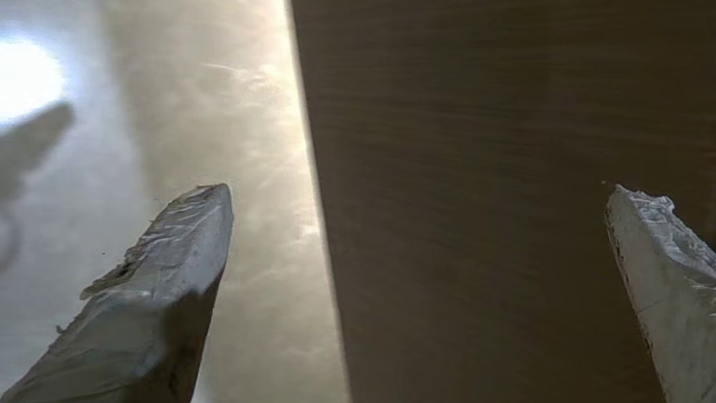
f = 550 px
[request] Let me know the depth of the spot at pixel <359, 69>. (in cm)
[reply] 30.1cm
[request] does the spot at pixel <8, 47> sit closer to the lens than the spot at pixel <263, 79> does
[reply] Yes
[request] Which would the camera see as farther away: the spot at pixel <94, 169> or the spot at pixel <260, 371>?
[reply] The spot at pixel <260, 371>
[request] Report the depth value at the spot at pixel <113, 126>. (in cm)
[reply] 47.8cm
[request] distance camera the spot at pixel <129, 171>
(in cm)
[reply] 49.3cm
